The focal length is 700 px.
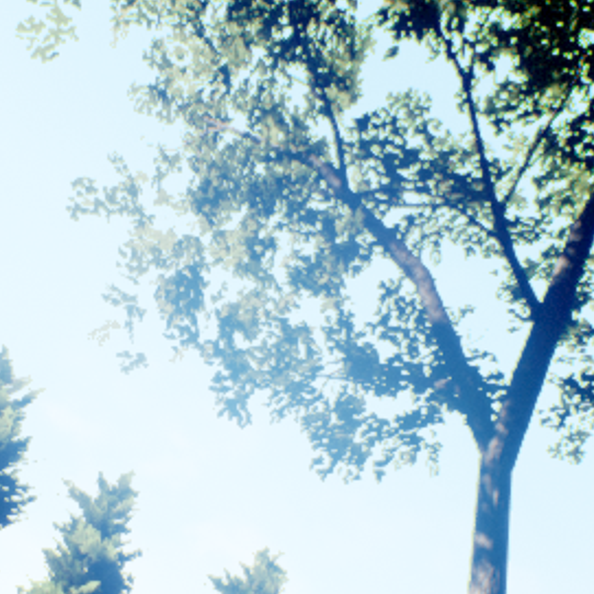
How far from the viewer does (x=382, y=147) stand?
1493cm

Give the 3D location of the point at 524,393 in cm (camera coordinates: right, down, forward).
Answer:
(345, 162, 1175)

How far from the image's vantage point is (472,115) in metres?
12.0

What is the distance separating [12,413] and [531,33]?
1411cm

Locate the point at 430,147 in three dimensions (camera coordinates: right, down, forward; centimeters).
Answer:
(282, -320, 1743)

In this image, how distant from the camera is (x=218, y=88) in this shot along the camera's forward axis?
16756mm

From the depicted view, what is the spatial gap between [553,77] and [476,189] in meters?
2.42

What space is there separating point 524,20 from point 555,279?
5.24 m

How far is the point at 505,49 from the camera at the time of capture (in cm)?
1470

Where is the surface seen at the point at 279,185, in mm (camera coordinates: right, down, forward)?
(-465, -2071, 14292)

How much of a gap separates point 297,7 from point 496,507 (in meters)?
9.81

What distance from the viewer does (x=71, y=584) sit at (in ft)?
68.1

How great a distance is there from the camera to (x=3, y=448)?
17311mm

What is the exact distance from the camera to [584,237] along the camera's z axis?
13053mm

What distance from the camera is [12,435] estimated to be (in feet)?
56.5

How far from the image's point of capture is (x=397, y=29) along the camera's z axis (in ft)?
45.0

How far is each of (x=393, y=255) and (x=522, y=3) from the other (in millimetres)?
5046
